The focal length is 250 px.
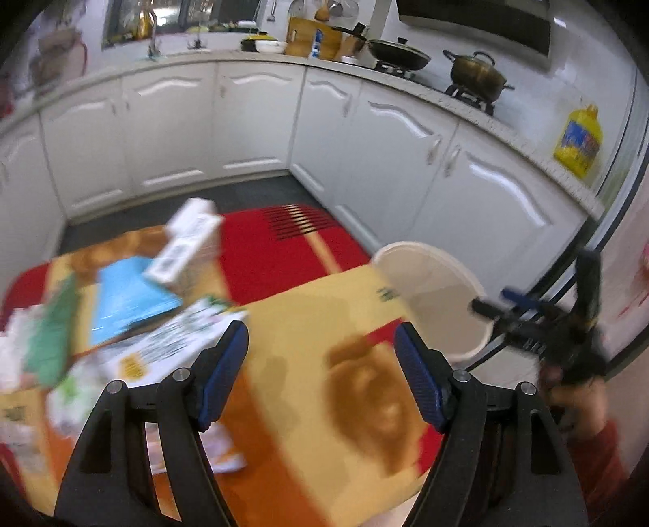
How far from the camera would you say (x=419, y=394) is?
0.08m

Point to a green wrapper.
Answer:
(52,337)

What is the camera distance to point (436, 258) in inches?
19.82

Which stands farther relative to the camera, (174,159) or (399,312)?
(174,159)

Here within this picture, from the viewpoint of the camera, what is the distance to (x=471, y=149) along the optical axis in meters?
0.55

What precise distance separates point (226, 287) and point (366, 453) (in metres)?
0.21

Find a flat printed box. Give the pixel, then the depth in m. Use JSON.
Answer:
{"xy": [170, 348], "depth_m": 0.146}

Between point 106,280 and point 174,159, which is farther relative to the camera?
point 174,159

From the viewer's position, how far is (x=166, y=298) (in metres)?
0.18

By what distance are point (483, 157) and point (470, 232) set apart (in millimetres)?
224

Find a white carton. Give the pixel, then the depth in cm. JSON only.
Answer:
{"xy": [187, 245], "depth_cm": 21.7}

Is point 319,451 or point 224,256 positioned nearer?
point 319,451

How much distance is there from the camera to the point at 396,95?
68.4 centimetres

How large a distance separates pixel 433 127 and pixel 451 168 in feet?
0.46

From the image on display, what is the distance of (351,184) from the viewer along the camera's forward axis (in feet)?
3.37

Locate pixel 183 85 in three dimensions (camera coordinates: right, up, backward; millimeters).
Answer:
(-614, 802, -773)

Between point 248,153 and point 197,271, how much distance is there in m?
1.22

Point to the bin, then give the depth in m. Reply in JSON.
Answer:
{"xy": [437, 292], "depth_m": 0.535}

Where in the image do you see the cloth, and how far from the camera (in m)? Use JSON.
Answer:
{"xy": [309, 388], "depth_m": 0.200}

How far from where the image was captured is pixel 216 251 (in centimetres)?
27.6

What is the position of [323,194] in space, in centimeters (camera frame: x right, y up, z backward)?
(1.4, 35.4, -122.8)

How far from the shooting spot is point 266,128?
46.66 inches

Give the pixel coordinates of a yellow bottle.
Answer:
[577,140]
